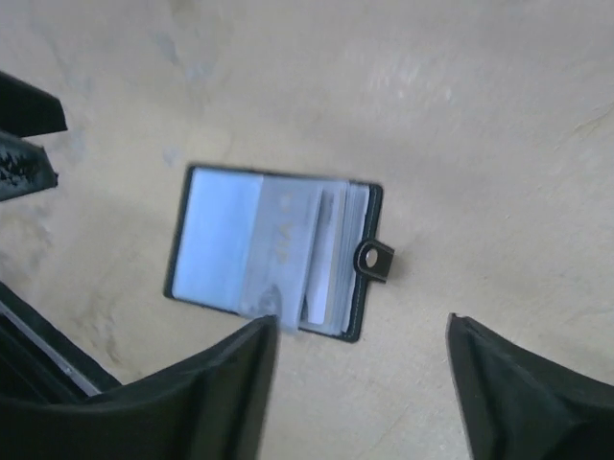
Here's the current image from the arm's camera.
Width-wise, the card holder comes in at 9 centimeters.
